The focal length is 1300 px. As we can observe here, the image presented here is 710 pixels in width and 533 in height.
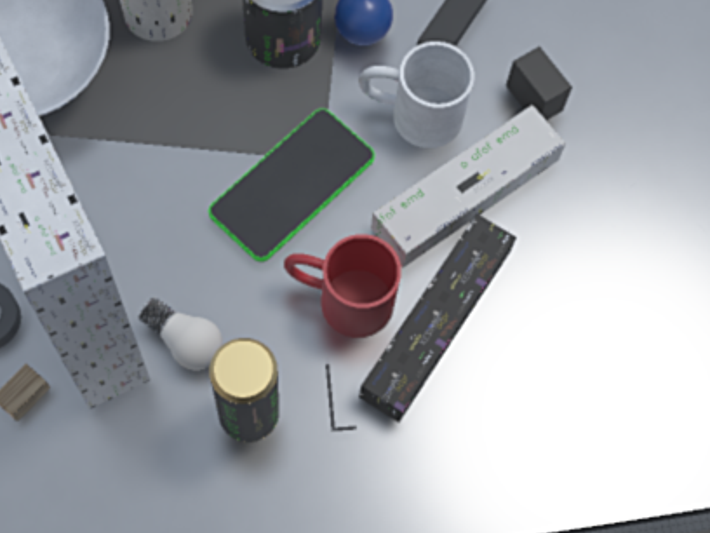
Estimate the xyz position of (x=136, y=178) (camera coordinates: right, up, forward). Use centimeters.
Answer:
(-20.3, 8.2, 120.7)

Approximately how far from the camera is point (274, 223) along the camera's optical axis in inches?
46.69

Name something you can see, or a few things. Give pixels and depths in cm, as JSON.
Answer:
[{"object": "bulb", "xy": [183, 333], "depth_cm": 110.9}, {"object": "phone", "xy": [291, 185], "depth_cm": 120.1}, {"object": "ball", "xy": [364, 14], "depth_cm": 121.9}]

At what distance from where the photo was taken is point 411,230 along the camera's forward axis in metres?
1.159

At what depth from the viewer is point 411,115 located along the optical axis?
118.6 centimetres

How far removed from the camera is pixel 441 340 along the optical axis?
1.123 meters

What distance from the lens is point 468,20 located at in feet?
4.140

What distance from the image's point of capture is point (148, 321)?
3.696 feet

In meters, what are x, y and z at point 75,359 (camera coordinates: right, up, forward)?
(-0.216, -0.072, 1.005)

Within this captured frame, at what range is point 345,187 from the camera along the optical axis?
1206mm

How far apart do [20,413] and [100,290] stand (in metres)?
0.252

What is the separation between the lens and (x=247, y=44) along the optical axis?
1.247 meters
